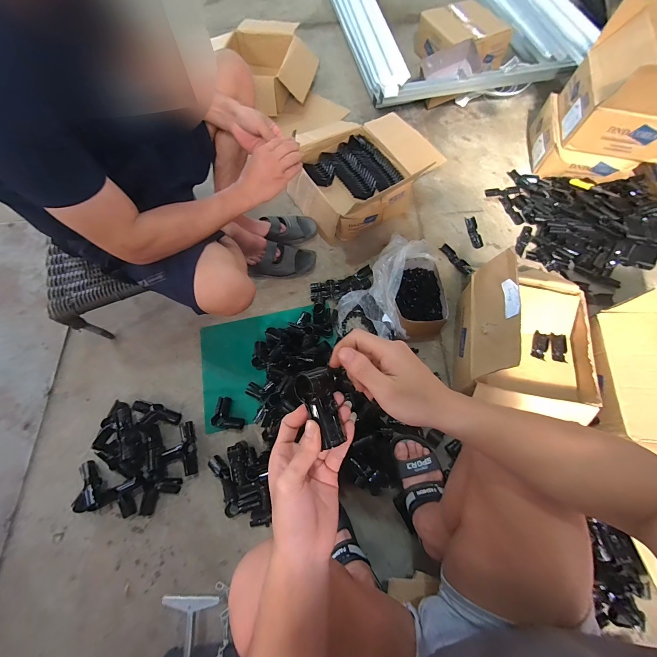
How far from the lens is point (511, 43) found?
4.418 feet

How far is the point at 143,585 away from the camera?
2.223 ft

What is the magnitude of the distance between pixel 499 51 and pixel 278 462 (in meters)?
1.78

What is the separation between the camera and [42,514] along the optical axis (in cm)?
74.3

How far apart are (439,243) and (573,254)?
39.9 cm

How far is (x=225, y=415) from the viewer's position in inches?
31.80

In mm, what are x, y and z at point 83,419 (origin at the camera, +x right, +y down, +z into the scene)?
(-675, 251, 829)

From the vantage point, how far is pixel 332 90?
1.34 metres

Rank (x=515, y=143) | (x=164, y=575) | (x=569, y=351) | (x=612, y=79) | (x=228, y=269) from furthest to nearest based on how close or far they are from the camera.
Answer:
(x=515, y=143) → (x=612, y=79) → (x=569, y=351) → (x=164, y=575) → (x=228, y=269)

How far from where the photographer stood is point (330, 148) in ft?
3.54

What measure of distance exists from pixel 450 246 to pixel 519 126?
66.2 centimetres

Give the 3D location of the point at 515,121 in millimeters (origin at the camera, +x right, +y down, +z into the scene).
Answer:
(759, -839, 1217)

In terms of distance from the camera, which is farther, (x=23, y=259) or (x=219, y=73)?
(x=23, y=259)

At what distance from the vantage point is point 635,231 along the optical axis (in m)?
0.92

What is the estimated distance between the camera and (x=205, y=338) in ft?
3.00

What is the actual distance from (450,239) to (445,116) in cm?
62.3

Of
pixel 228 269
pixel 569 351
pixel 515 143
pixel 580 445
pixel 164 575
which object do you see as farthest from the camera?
pixel 515 143

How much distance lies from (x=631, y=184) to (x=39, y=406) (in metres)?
1.98

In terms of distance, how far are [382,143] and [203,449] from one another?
1.10 m

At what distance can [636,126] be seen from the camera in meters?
0.87

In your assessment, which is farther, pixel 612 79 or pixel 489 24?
pixel 489 24

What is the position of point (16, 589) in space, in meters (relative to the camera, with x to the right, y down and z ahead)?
(-0.706, 0.590, 0.680)
